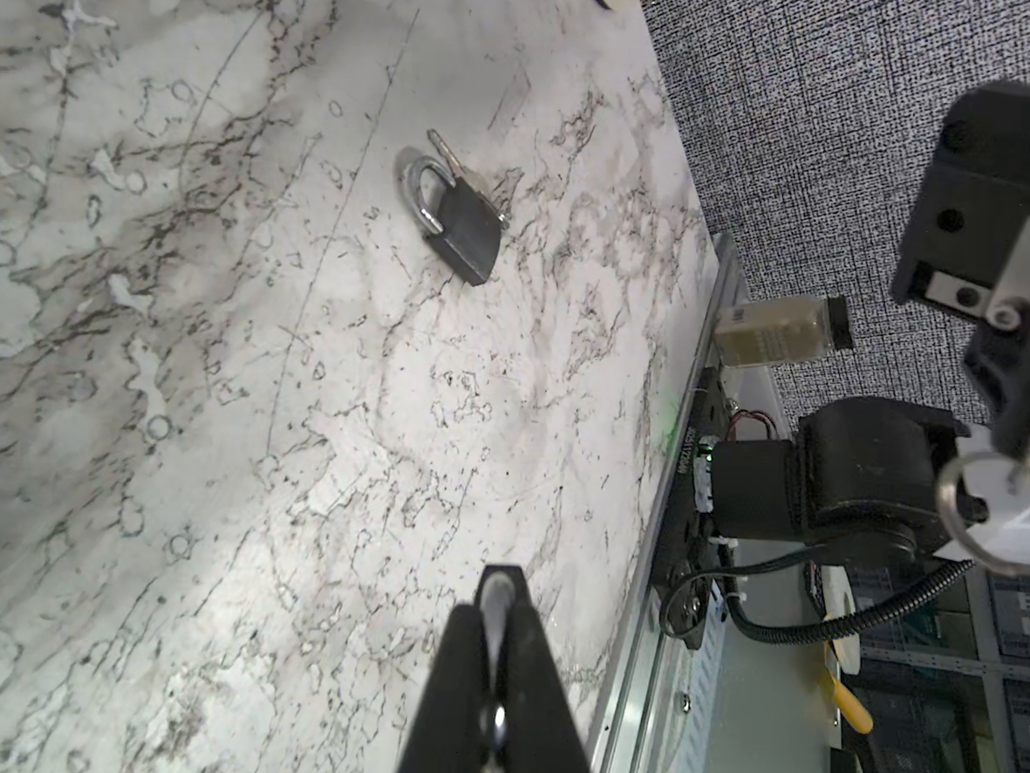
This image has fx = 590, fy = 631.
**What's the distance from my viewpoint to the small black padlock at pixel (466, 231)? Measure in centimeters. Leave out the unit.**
23.1

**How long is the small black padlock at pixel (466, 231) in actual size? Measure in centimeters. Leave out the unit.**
5.0

